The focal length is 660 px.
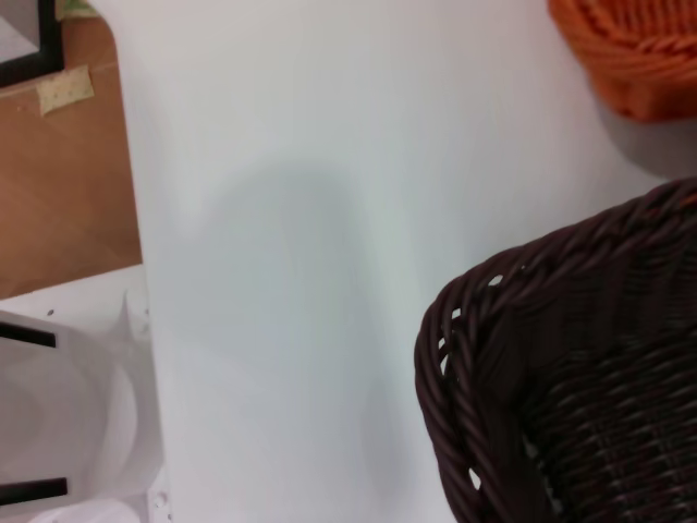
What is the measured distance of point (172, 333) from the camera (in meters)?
0.321

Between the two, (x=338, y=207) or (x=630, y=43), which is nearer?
(x=630, y=43)

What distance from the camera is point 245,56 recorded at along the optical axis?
0.350 meters

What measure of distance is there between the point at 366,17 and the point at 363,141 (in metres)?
0.068

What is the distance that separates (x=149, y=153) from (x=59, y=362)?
50.7 centimetres

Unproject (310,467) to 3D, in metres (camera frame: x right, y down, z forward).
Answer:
(-0.020, 0.091, 0.292)

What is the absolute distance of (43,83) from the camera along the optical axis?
1251mm

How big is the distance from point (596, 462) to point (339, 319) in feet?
0.406

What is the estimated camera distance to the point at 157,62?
35.9 centimetres

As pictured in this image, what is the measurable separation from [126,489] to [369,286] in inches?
22.47

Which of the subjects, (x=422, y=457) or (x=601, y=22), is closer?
(x=601, y=22)

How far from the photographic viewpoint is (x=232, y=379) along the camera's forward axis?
0.309m

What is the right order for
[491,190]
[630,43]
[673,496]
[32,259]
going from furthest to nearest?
1. [32,259]
2. [491,190]
3. [673,496]
4. [630,43]

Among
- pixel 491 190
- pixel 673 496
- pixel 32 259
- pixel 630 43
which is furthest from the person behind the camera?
pixel 32 259

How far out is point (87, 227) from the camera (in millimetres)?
1170

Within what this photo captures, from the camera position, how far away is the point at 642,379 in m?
0.273

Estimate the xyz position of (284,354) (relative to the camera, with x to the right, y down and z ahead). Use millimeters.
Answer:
(-33, 43, 307)

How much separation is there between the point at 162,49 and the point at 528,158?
0.204m

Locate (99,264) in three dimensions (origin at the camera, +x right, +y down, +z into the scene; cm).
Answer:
(-44.4, 0.2, 115.2)

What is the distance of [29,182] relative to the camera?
3.963ft

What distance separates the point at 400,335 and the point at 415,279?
27 millimetres

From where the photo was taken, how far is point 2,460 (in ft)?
2.071

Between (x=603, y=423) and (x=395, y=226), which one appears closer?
(x=603, y=423)
